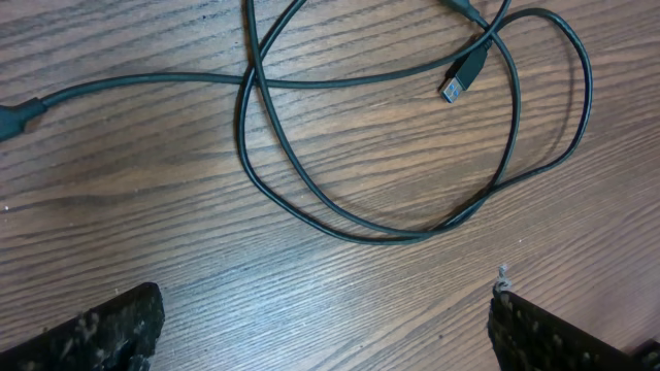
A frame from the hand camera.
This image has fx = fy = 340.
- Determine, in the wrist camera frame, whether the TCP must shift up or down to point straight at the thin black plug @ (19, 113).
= up
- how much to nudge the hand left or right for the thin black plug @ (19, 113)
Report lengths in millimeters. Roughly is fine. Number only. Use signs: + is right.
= -140
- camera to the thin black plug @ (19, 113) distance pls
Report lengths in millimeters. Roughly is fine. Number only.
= 150
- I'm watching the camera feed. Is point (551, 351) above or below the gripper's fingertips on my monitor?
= below
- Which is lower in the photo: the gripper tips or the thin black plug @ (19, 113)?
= the gripper tips
